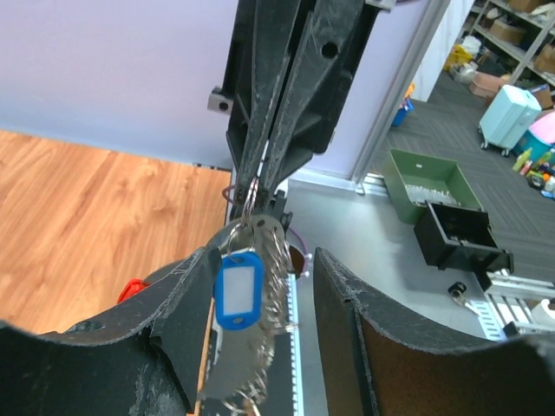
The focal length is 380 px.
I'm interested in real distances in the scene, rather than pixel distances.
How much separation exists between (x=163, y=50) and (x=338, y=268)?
28.53 inches

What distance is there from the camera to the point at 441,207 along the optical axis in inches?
30.79

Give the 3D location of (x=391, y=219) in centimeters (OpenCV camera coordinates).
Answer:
(25.1, 2.6, 83.6)

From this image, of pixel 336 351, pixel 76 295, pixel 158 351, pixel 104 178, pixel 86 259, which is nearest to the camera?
pixel 158 351

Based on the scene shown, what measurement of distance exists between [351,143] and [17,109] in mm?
738

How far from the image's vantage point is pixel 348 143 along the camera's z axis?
85.6 cm

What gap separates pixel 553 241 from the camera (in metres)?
2.53

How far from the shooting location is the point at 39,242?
57.0 centimetres

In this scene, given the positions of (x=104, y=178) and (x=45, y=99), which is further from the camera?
(x=45, y=99)

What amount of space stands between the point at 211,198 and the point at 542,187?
10.745 ft

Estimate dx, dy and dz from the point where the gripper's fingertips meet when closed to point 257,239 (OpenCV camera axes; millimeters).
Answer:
(-2, -5, 11)

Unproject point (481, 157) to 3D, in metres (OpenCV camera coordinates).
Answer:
(1.765, -0.438, 3.290)

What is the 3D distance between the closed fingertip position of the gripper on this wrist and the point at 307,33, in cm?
10.5

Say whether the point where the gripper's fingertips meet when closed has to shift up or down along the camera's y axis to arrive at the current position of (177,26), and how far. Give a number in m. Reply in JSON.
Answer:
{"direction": "up", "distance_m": 0.359}

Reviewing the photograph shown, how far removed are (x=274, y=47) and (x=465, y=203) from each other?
2.808ft

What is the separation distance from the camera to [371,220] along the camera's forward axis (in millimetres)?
815

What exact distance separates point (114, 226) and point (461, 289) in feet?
2.10

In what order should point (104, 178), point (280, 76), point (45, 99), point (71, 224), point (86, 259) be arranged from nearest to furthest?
point (280, 76), point (86, 259), point (71, 224), point (104, 178), point (45, 99)

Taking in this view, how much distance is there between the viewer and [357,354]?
0.08 meters

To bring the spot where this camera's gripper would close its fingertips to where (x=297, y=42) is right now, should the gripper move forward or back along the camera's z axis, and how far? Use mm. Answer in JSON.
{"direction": "forward", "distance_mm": 30}

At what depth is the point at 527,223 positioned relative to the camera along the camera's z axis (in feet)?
8.67

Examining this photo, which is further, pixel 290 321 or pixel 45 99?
pixel 45 99

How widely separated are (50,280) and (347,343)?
1.847ft

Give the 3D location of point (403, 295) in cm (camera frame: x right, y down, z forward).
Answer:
(22.3, 15.7, 67.0)

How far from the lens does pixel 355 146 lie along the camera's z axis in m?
0.86

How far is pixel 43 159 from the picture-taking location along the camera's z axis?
0.71 m

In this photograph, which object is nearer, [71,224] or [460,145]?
[71,224]
